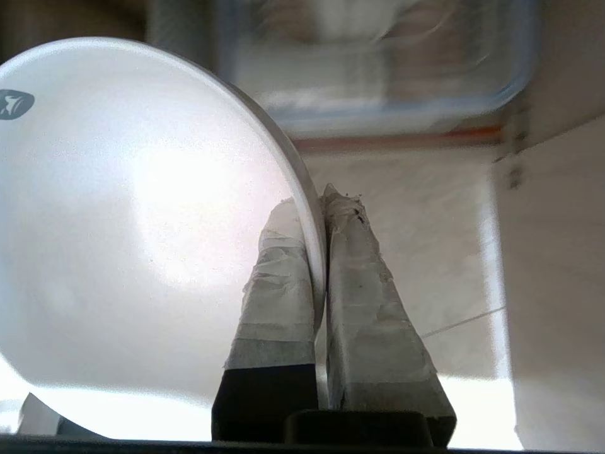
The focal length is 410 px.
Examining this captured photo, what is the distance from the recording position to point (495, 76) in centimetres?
37.6

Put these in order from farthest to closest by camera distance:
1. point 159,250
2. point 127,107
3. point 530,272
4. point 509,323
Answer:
point 509,323
point 530,272
point 159,250
point 127,107

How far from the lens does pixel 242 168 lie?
0.138 metres

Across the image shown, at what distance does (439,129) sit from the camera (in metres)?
0.556

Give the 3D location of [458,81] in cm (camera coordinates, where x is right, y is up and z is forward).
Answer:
(14.6, 13.7, 38.9)

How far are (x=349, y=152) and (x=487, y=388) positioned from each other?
0.452 meters

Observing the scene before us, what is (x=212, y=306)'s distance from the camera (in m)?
0.152

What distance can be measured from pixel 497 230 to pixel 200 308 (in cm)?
55.5

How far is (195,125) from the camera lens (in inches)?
5.17

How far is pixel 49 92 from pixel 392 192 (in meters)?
0.629

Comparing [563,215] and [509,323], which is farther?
[509,323]

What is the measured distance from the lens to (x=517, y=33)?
37.3 cm

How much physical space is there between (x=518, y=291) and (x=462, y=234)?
161mm

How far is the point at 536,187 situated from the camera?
1.443 ft

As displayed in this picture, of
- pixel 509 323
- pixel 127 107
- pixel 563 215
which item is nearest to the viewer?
pixel 127 107

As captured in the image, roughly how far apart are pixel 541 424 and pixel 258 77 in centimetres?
51.5

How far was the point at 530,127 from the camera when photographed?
44.5 cm

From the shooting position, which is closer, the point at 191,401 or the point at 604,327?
the point at 191,401

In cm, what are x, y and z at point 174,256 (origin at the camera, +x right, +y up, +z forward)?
(-5.0, -1.2, 15.5)

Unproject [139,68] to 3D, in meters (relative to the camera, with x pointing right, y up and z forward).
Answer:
(-0.044, 0.042, 0.106)

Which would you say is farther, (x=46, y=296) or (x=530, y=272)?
(x=530, y=272)

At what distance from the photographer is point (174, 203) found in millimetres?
150

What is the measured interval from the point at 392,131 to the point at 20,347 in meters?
0.528
